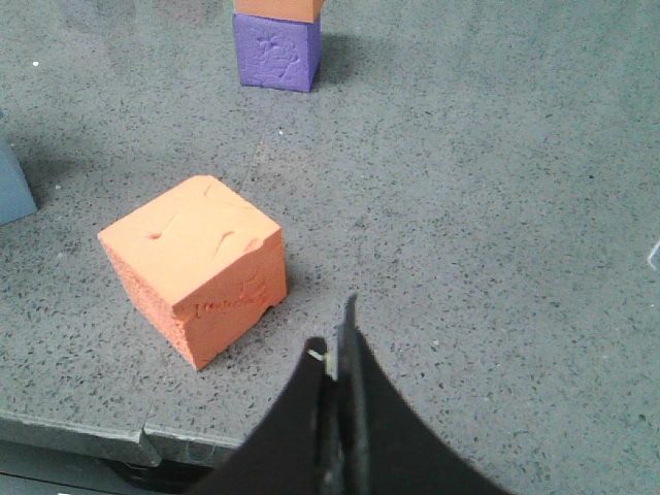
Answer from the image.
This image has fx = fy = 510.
true distance the surface at (x=80, y=29) to the surface at (x=209, y=432) ... 42.1 centimetres
far object the surface at (x=592, y=76) vs the surface at (x=487, y=457) ... the surface at (x=592, y=76)
the surface at (x=323, y=328) observed depth ... 27.5 centimetres
